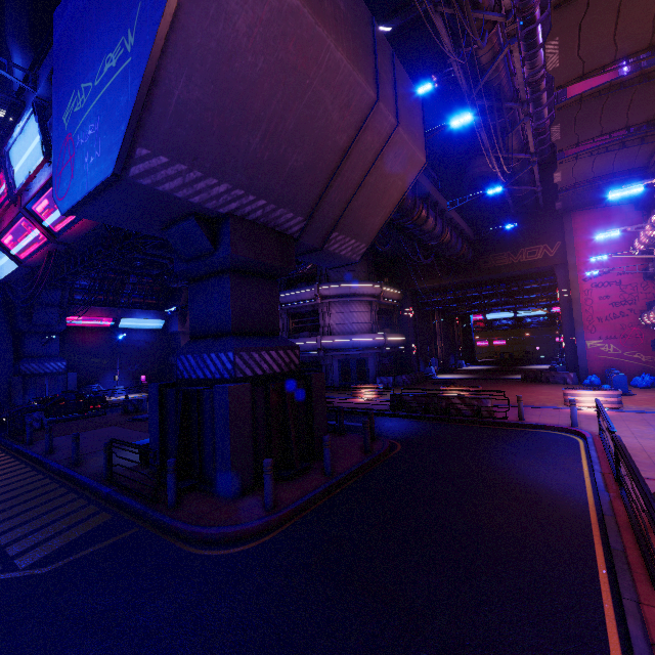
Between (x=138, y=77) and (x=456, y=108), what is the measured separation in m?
22.2

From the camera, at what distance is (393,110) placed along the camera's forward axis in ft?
35.4

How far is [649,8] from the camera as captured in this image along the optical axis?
9.35m

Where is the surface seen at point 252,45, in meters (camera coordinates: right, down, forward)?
(-1.59, -5.96, 6.92)

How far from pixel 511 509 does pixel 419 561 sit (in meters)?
2.88

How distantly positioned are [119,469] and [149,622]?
7344mm

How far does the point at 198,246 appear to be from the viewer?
969 centimetres

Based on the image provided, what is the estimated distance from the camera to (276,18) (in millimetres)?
6883

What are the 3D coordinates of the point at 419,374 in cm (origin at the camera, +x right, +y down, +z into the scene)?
(868, 441, 3105)

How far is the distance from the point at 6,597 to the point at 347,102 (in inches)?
500

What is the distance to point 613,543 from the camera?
5414 mm

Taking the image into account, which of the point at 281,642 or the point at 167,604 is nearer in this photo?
the point at 281,642

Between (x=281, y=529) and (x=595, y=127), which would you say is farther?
(x=595, y=127)

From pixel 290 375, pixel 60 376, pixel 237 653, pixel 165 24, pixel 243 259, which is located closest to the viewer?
pixel 237 653

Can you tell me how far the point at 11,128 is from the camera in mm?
12469

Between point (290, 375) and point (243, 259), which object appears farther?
point (290, 375)

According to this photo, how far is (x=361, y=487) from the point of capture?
28.2 ft

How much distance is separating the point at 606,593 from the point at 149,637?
631cm

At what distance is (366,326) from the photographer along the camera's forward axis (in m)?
29.4

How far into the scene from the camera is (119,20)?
267 inches

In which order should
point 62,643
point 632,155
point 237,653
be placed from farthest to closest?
point 632,155, point 62,643, point 237,653

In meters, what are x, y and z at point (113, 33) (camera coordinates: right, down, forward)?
(-4.56, -6.25, 6.96)

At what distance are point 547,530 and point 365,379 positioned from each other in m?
23.2
